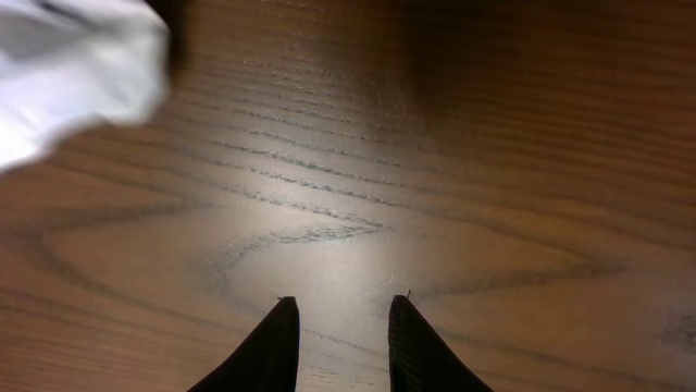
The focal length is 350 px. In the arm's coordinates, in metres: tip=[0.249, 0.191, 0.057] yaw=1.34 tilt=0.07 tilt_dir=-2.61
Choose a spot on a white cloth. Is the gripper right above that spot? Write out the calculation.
White cloth: at (83, 47)
Going straight down, the gripper lands at: (353, 214)
Gap right in the picture ≈ -0.108 m
Gap up in the picture ≈ 0.070 m
Picture right, in the arm's axes = (cos(yaw), sin(yaw)) = (cos(1.34), sin(1.34)) = (0.229, 0.973)
Picture up, in the arm's axes = (-sin(yaw), cos(yaw)) = (-0.973, 0.229)
Move = gap right * picture right + gap up * picture up = -0.108 * (0.229, 0.973) + 0.070 * (-0.973, 0.229) = (-0.093, -0.089) m
Target = tip + move = (0.249, 0.191) + (-0.093, -0.089) = (0.156, 0.102) m
Distance to move = sqrt((-0.093)^2 + (-0.089)^2) = 0.129 m
Lined up (within 0.02 m)? 0.129 >= 0.02, so no
